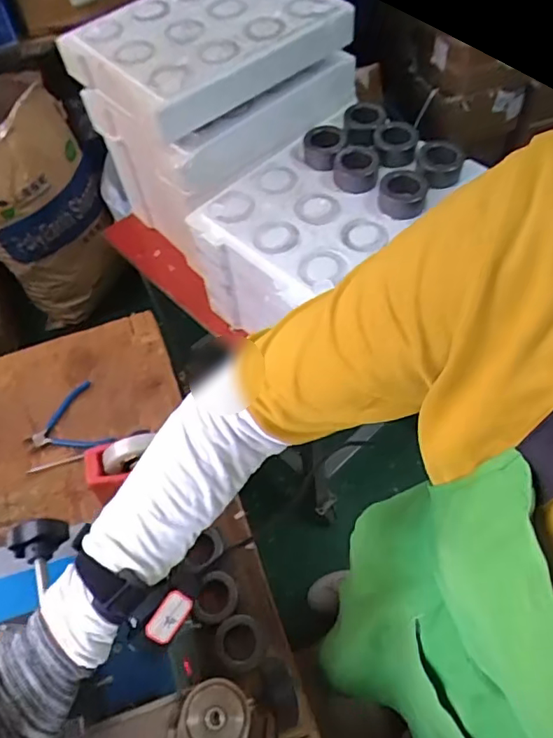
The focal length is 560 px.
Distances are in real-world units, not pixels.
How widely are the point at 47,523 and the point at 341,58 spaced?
2.910 ft

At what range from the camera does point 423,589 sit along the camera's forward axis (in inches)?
19.45

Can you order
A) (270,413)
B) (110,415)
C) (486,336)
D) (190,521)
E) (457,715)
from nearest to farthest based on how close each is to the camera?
(486,336)
(270,413)
(190,521)
(457,715)
(110,415)

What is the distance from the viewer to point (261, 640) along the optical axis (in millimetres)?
760

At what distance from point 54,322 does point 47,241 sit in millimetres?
355

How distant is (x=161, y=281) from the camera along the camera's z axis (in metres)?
1.090

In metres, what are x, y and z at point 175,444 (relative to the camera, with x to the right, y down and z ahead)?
(-0.073, 0.055, 0.403)

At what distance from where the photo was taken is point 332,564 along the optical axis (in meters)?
1.456

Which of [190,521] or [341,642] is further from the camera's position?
[341,642]

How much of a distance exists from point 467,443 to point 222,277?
0.682 m

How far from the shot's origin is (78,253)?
1.580m

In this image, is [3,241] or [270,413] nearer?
[270,413]

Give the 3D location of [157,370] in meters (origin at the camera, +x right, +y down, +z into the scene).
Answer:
(-0.218, 0.003, 1.015)

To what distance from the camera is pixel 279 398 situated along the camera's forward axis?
359 mm

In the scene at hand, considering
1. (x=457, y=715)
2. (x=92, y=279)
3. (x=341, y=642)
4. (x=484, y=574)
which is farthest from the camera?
(x=92, y=279)

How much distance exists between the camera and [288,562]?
143.2 cm

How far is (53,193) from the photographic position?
157.1 cm

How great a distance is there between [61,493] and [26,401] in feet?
0.634

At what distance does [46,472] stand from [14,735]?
59.2cm

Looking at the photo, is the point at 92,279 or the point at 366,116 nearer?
the point at 366,116

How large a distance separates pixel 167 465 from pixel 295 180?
61.2 cm

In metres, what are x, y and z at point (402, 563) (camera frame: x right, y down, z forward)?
(0.120, 0.185, 0.529)

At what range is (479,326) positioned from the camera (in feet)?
0.861
